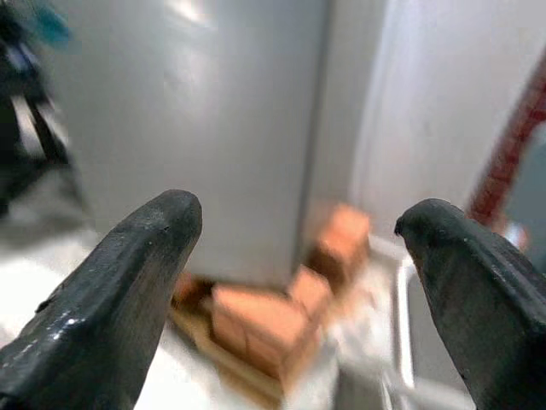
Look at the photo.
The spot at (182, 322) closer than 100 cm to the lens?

yes

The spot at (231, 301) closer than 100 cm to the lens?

yes

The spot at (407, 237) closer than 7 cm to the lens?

no

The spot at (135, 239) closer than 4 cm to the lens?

no

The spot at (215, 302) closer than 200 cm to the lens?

yes

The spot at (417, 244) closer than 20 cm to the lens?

yes

